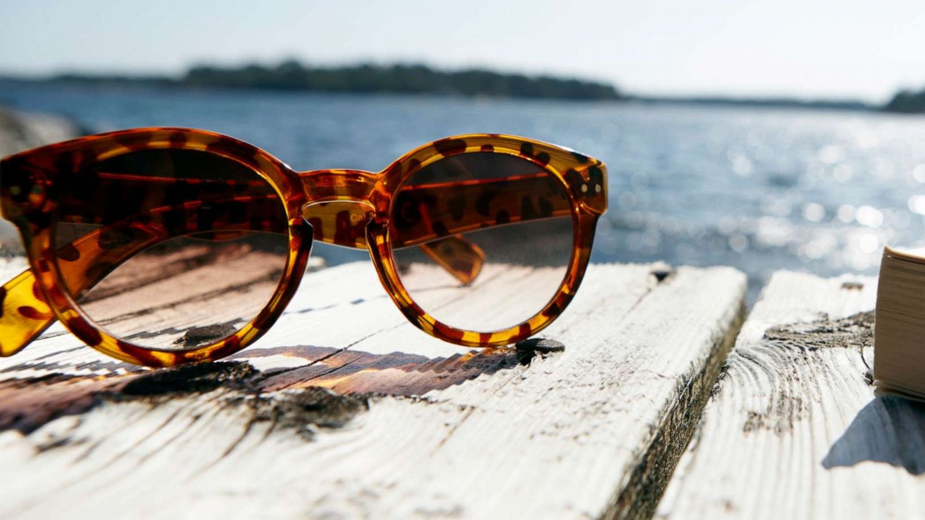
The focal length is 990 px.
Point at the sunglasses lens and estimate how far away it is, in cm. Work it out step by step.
Pixel: (170, 246)
Endpoints: (54, 238), (287, 252)
Span in the image = sqrt((287 - 54)^2 + (252 - 238)^2) = 233 px
Real span: about 4.7 cm
Distance = focal length * real span / span in the image = 990 * 4.7 / 233 = 20.0 cm
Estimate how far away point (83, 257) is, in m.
0.190
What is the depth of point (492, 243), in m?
0.232
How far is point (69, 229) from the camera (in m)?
0.183
